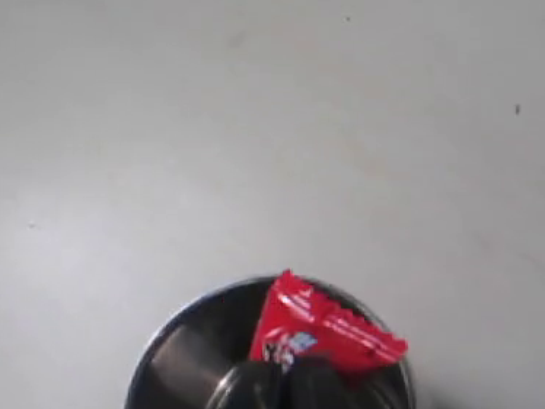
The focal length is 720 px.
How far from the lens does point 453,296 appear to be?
23.2 cm

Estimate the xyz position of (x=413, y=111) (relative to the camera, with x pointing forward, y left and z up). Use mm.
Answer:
(270, -53, 35)

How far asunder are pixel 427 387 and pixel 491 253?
0.05m

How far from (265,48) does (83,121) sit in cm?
8.3

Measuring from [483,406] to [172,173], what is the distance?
14.4cm

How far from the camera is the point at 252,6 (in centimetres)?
31.5

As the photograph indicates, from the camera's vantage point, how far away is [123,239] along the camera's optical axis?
27.5cm

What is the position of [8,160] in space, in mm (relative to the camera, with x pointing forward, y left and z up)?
(308, 111, 18)

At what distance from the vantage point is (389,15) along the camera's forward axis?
11.58 inches

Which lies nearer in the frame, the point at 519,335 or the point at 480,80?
the point at 519,335

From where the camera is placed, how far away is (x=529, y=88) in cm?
26.2

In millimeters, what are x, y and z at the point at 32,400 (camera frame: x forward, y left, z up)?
(252, 83, -68)

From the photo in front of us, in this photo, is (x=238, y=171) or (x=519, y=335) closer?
(x=519, y=335)

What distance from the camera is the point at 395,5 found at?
0.971 ft

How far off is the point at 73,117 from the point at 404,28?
14.3 cm

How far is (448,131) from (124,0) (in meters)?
0.17

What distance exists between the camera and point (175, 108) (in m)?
0.30

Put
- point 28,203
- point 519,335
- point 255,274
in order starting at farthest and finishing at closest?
point 28,203 → point 255,274 → point 519,335

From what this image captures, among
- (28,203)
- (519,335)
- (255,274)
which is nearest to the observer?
(519,335)

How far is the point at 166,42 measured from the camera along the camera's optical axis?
31.8 cm

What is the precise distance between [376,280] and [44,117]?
16.5cm

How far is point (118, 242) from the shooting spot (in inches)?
10.83
